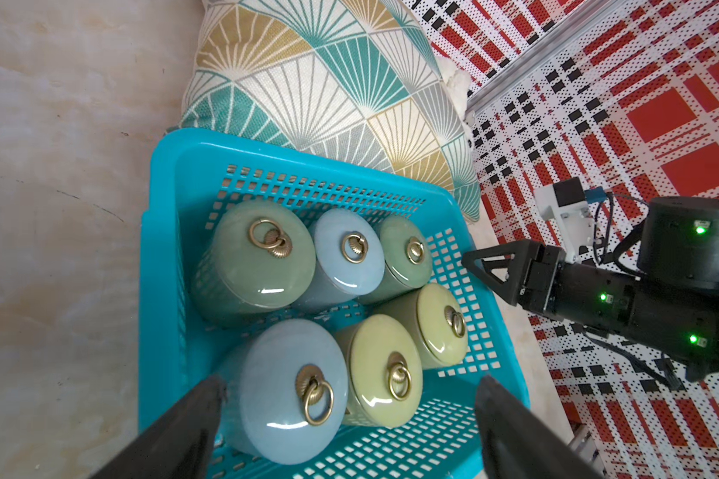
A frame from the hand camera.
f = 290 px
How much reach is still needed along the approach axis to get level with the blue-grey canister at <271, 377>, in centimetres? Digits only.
5.9
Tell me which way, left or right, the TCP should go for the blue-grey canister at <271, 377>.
left
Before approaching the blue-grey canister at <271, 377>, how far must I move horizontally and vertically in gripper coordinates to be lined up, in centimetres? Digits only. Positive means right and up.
-4.4, -7.0
